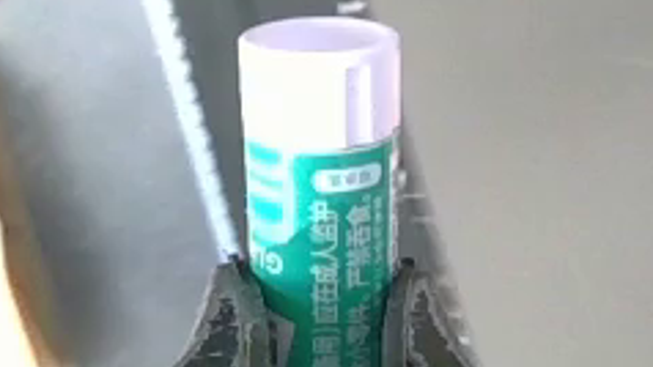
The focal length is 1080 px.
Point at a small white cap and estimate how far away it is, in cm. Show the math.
Location: (319, 80)
Edges: (240, 84), (399, 84)
Size in pixels = 399 − 240 = 159 px
Actual size ≈ 1.9 cm
Distance = focal length × actual size ÷ size in pixels = 1080 × 1.9 ÷ 159 = 12.9 cm
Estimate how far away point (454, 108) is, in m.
0.387
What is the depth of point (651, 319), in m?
0.342
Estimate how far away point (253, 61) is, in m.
0.129
